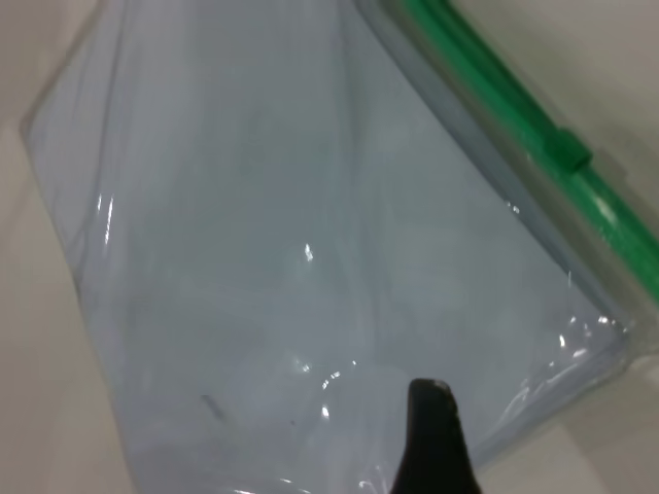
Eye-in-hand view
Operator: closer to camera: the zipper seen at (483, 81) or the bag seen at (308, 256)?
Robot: zipper
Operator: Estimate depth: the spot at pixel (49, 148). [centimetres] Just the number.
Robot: 36.3
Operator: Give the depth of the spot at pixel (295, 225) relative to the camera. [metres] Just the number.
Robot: 0.245
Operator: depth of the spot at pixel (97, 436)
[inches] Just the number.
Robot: 12.3
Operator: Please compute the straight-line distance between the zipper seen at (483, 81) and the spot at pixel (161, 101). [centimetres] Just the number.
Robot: 16.5
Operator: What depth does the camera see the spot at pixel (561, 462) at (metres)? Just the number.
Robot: 0.176
